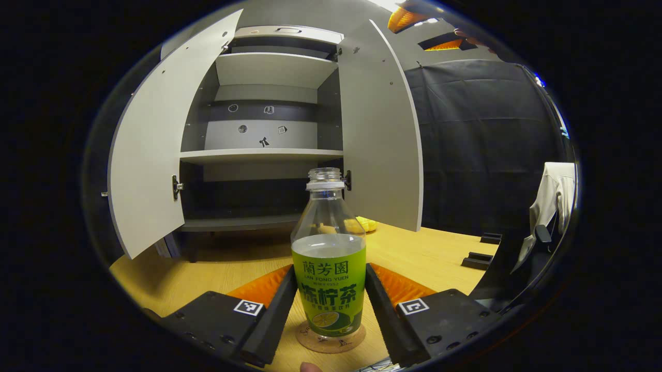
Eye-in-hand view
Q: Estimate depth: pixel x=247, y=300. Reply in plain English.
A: Roughly 6.6 cm.
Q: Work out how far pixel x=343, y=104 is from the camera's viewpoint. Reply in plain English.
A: I'd estimate 45.3 cm.
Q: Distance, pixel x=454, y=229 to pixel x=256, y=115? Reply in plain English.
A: About 127.7 cm apart.
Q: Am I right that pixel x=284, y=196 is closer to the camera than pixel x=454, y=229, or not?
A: Yes.
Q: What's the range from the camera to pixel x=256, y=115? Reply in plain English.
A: Roughly 59.8 cm.
